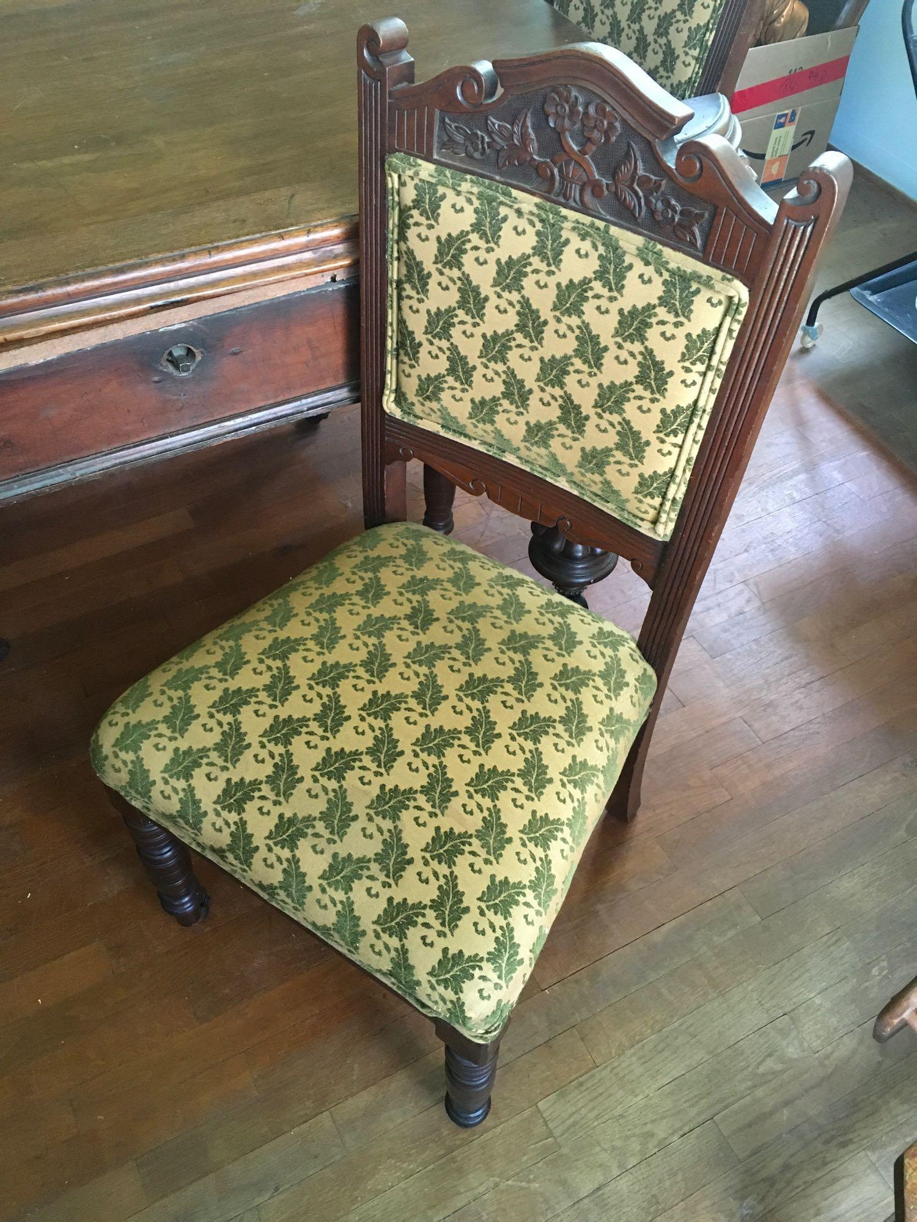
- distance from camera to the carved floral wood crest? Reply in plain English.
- Relative to the camera, the carved floral wood crest sits at a depth of 140 centimetres.
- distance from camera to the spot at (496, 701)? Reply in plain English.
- Relative to the camera, the spot at (496, 701) sits at a depth of 159 centimetres.
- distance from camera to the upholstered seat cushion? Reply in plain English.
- Relative to the camera, the upholstered seat cushion sits at a depth of 154 centimetres.
